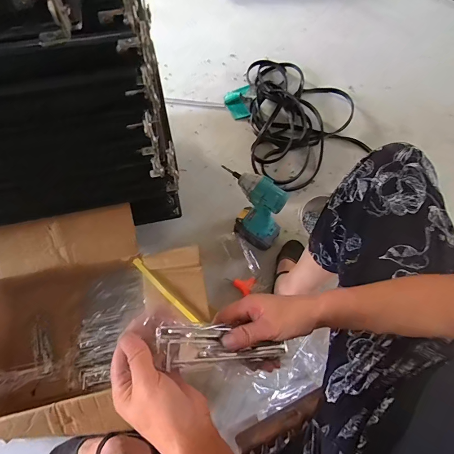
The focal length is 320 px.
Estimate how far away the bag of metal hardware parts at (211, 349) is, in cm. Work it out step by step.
Opposite edges: (157, 356), (283, 342)
Physical span ≈ 14.8 cm
Span in the image = sqrt((283 - 157)^2 + (356 - 342)^2) = 127 px
Depth = focal length * physical span / span in the image = 320 * 14.8 / 127 = 37.3 cm
